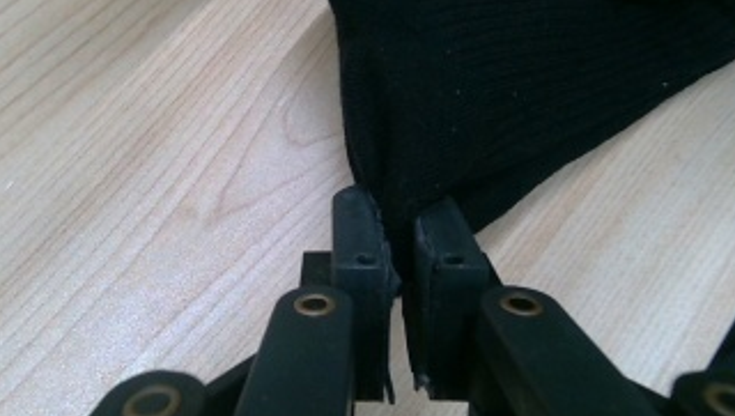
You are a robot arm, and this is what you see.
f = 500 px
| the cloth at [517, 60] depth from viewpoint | 13.2 centimeters. |
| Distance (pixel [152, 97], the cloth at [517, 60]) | 10.3 centimeters. |
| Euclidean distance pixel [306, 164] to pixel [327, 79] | 2.8 centimeters. |
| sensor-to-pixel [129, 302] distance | 12.8 centimeters. |
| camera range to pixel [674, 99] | 15.9 centimeters. |
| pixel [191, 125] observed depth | 14.1 centimeters. |
